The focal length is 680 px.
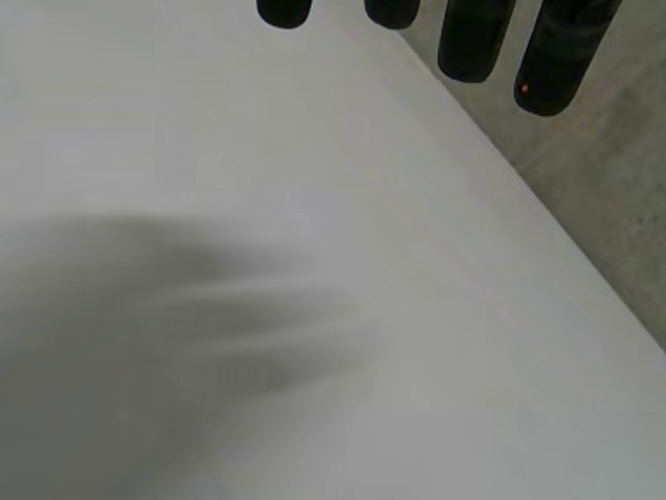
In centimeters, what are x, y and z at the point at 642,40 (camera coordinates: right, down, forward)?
(27.2, -18.5, 63.8)

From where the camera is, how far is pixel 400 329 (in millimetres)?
316

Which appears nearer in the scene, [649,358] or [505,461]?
[505,461]

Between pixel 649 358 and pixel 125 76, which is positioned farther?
pixel 649 358

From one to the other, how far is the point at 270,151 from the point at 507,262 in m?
0.211

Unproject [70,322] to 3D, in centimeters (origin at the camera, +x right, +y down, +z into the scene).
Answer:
(-7.6, 2.1, 19.0)

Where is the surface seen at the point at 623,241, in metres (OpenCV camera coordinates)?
(0.262, -0.007, 0.650)

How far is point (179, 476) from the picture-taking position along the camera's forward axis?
0.182 m

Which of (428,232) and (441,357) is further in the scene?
(428,232)

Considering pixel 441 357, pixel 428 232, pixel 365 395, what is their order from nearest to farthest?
pixel 365 395 < pixel 441 357 < pixel 428 232

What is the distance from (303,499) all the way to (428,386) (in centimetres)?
10.6

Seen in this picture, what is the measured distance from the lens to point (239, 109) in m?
0.353

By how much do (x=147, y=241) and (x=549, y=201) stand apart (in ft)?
1.728

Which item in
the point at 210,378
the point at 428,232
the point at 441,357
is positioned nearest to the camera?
the point at 210,378

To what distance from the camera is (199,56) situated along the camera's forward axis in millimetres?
361

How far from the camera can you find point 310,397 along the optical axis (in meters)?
0.242

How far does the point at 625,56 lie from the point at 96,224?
56.6 centimetres

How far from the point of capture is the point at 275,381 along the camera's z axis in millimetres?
234

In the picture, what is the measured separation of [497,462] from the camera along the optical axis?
0.296 m

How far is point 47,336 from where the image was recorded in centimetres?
18.2

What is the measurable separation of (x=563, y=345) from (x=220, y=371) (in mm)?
294

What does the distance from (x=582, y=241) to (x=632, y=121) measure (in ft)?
0.377

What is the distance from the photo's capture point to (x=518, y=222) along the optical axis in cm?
57.2
